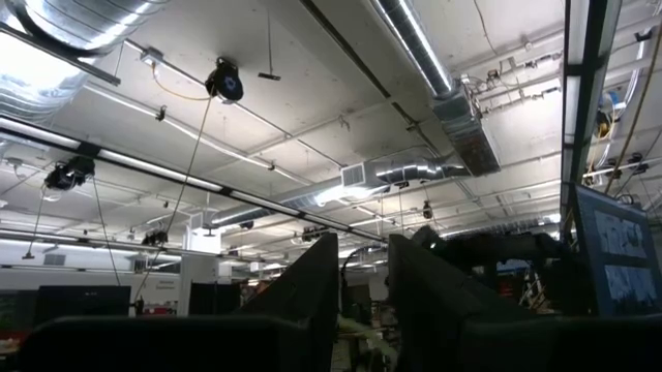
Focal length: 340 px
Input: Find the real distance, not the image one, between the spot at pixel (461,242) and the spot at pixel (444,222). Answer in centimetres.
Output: Approximately 368 centimeters
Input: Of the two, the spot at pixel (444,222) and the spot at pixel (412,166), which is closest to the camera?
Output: The spot at pixel (412,166)
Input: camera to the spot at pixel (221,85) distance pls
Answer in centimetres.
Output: Approximately 150 centimeters
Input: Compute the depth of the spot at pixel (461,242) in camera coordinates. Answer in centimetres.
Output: Approximately 57 centimeters
